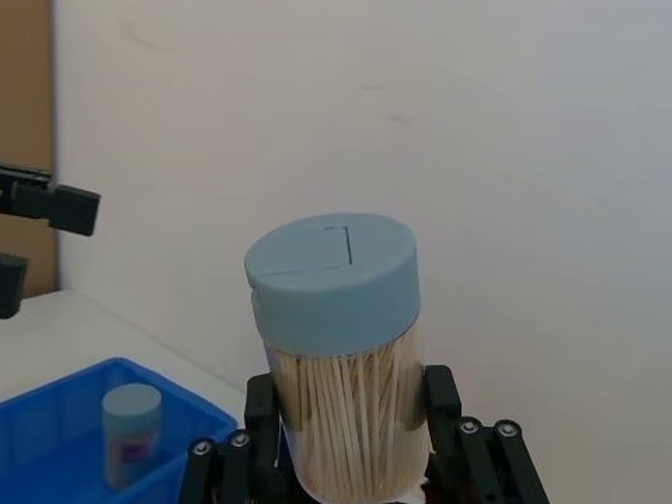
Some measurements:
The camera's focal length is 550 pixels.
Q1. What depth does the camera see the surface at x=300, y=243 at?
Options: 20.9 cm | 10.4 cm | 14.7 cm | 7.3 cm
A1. 14.7 cm

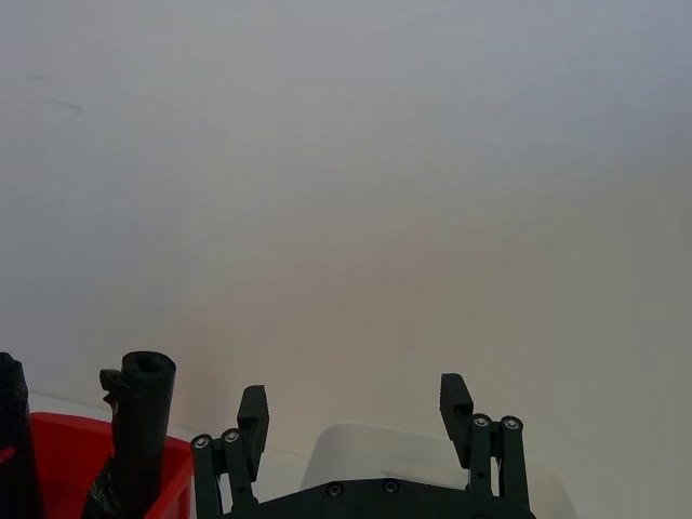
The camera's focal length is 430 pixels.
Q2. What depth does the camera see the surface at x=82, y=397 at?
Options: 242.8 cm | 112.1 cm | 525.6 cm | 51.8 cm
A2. 51.8 cm

